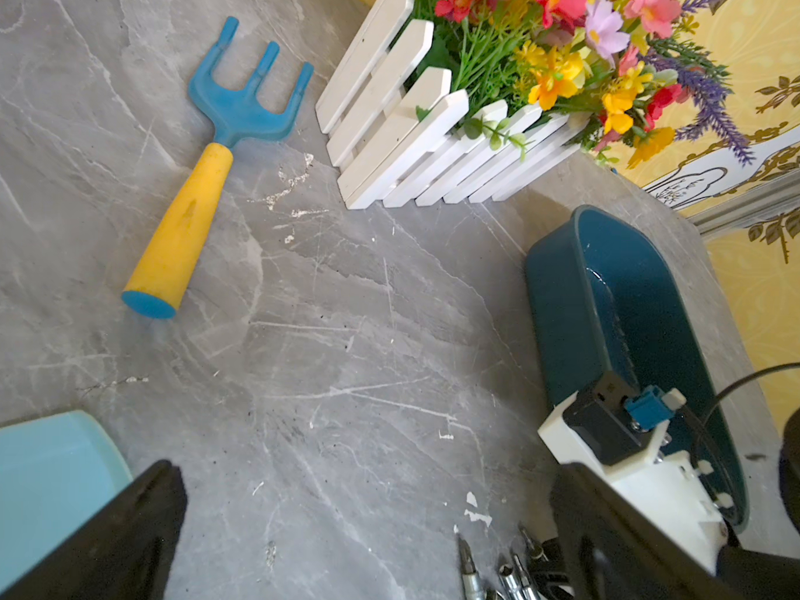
finger-to-dark teal storage box at (x=618, y=266) gap (inches) = 17.1
